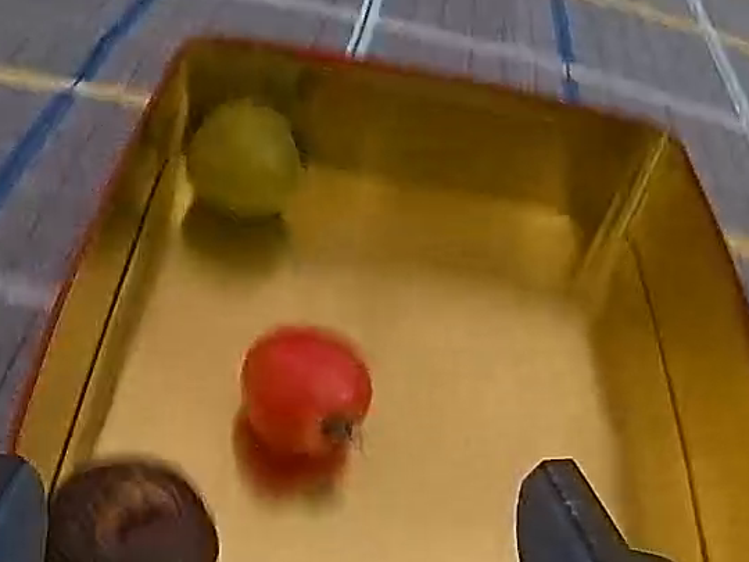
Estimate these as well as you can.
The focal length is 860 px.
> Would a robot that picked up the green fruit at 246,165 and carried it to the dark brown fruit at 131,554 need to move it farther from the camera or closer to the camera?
Closer.
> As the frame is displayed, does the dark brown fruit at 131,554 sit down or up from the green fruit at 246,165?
Down.
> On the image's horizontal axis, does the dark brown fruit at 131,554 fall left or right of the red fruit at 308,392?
Left.
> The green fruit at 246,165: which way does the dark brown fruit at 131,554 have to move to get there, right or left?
Right.
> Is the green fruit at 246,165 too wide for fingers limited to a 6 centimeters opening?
Nope.
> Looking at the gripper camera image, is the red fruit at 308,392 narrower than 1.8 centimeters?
Nope.
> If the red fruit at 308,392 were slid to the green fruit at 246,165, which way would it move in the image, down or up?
Up.
